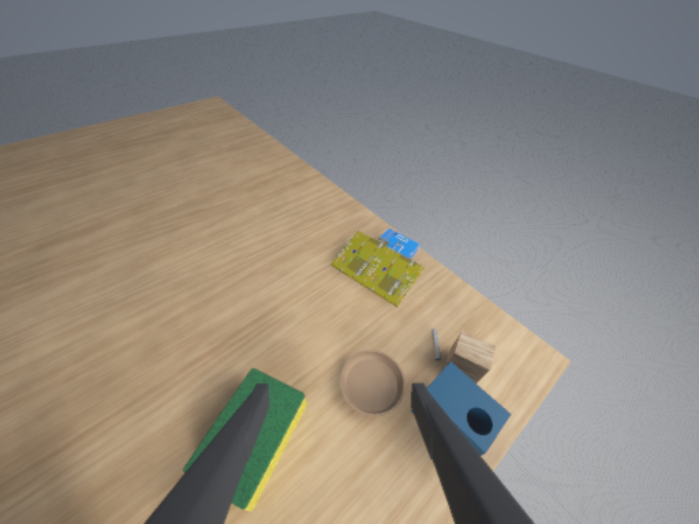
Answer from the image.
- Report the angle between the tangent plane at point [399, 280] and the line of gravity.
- 74°.
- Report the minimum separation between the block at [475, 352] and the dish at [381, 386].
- 56 millimetres.
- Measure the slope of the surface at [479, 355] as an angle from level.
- 1°.
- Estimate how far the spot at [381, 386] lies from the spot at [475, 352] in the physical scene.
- 118 millimetres.
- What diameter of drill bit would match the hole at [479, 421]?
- 24 millimetres.
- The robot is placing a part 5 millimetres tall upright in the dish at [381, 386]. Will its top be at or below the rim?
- Yes.
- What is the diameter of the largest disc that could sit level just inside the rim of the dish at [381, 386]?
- 73 millimetres.
